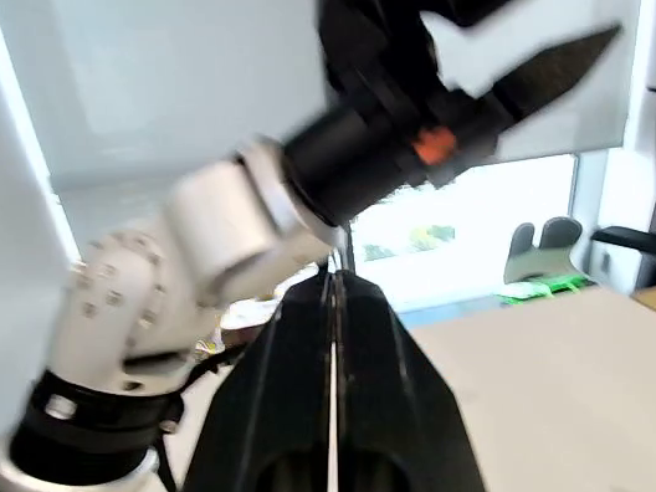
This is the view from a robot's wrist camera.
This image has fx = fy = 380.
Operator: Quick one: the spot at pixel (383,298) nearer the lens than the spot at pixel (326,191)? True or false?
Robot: true
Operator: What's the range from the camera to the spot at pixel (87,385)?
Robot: 0.181 metres
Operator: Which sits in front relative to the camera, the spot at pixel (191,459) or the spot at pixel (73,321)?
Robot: the spot at pixel (191,459)
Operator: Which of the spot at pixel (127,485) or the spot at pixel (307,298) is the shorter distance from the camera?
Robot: the spot at pixel (307,298)
